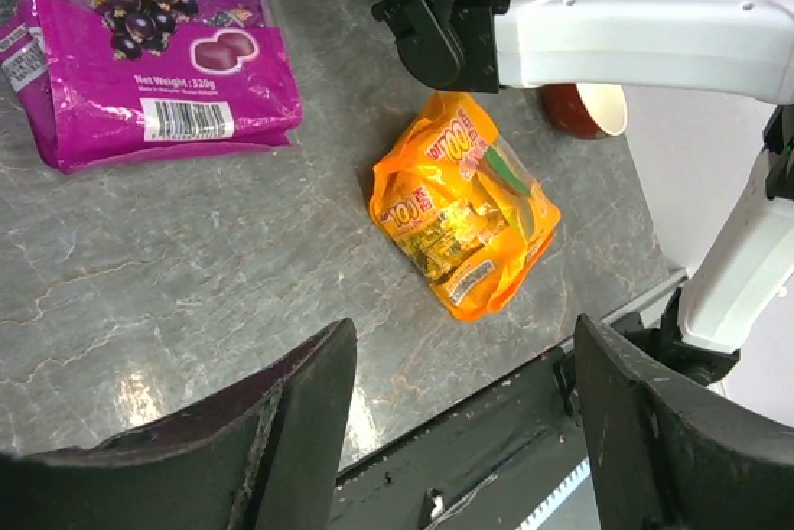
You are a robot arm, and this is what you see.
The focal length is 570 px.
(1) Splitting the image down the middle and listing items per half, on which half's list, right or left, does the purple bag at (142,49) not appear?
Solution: right
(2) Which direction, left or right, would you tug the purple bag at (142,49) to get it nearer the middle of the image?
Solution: right
